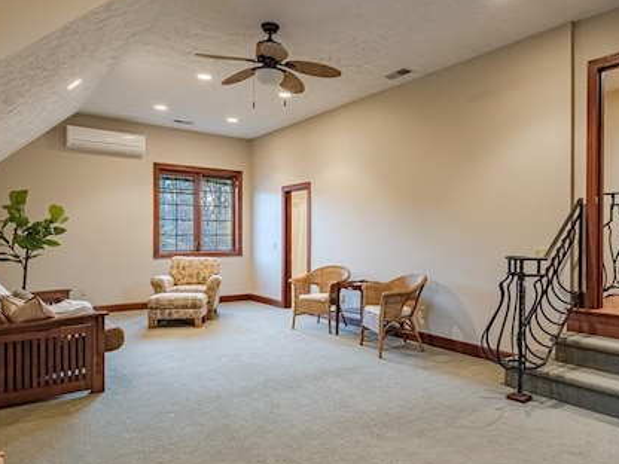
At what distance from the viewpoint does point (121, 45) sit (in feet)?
14.9

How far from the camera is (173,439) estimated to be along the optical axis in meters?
3.11

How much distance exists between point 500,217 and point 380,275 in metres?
2.08

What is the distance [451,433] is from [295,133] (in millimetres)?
6154

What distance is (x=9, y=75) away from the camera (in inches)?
129

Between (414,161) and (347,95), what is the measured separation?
149cm

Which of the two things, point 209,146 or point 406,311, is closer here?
point 406,311

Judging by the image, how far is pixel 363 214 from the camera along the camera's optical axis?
6671 mm

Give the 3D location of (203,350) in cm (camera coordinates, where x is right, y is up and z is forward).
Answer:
(-117, -134, 548)

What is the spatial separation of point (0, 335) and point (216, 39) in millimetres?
3152

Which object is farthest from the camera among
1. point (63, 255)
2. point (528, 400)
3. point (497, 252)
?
point (63, 255)

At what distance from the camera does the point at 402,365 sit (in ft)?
15.3

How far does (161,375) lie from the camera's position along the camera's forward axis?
179 inches

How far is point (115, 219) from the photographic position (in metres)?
8.30

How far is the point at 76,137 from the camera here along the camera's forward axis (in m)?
7.77

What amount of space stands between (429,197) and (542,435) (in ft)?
10.4

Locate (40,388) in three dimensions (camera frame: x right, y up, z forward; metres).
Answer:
(-2.06, -1.23, 3.93)

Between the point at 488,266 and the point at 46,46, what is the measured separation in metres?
4.14

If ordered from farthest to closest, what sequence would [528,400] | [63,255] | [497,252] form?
[63,255]
[497,252]
[528,400]

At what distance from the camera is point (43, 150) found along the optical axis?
7724mm

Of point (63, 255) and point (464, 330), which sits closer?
point (464, 330)

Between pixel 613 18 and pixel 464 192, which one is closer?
pixel 613 18

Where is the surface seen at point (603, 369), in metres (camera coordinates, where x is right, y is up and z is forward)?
(2.32, -1.09, 3.46)
